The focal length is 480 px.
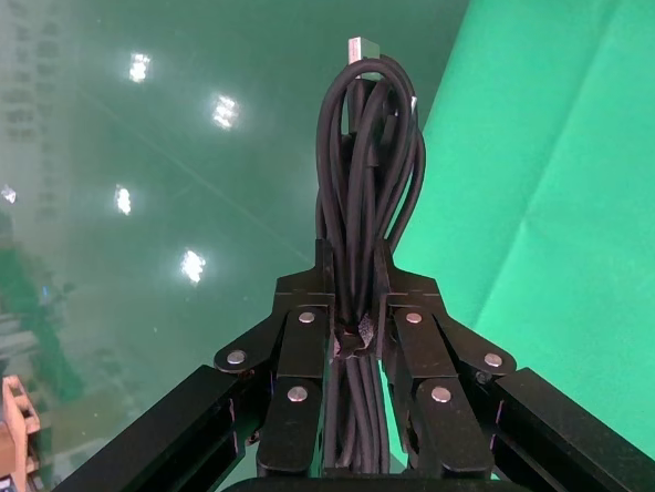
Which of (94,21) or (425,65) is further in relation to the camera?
(94,21)

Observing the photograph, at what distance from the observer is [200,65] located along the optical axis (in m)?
0.623

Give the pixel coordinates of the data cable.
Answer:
(367,175)

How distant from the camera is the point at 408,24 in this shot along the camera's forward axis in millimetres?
420

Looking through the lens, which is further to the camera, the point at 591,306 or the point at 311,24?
the point at 311,24

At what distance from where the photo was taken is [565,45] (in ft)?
1.108

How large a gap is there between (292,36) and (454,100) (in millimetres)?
207

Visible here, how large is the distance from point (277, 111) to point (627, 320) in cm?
39.5

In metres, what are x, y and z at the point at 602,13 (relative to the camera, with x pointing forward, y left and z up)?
(0.321, -0.185, 0.156)

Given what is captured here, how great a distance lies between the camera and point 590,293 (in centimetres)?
34.5

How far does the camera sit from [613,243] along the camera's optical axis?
1.085 ft

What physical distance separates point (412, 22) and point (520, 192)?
17.7 cm

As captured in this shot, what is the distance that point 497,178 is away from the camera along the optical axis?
0.382 meters

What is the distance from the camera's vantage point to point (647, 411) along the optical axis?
330 mm

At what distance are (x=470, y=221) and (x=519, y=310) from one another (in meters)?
0.082

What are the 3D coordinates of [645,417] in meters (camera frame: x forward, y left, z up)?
(0.331, -0.221, -0.119)

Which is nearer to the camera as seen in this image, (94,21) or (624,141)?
(624,141)

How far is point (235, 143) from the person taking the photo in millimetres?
605
